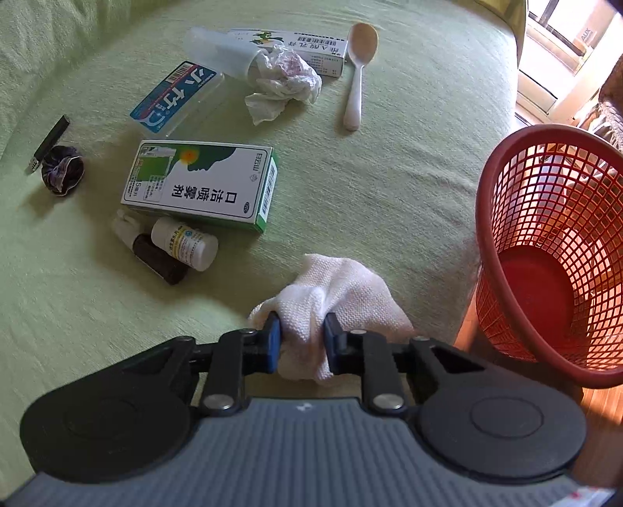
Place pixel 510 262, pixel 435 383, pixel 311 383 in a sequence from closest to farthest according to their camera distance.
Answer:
pixel 435 383
pixel 311 383
pixel 510 262

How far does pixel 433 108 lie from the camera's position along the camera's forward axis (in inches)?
9.74

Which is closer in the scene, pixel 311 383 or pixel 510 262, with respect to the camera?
pixel 311 383

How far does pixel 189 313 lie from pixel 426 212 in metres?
0.191

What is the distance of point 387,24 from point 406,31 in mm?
28

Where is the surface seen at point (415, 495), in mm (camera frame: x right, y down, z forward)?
(17, 40, 35)

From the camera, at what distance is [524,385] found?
58mm

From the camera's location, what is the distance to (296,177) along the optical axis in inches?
8.44

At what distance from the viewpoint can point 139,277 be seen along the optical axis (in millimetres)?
191

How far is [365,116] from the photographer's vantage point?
237 millimetres

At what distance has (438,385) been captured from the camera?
66 mm

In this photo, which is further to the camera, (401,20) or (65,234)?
(401,20)

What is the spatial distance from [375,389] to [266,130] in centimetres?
21.8

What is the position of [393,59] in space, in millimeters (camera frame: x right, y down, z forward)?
(91, -230, 268)

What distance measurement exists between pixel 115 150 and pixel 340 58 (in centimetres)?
23.0

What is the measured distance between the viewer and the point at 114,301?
0.184 m

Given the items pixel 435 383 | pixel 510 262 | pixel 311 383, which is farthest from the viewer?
pixel 510 262

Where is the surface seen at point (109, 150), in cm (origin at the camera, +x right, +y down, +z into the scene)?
(-20.1, -10.6, 22.0)

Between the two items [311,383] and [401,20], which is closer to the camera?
[311,383]

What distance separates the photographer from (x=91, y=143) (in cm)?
22.2

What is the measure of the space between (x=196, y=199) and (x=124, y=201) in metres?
0.062

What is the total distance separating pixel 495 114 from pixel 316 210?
25.0 centimetres

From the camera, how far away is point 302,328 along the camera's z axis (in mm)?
130
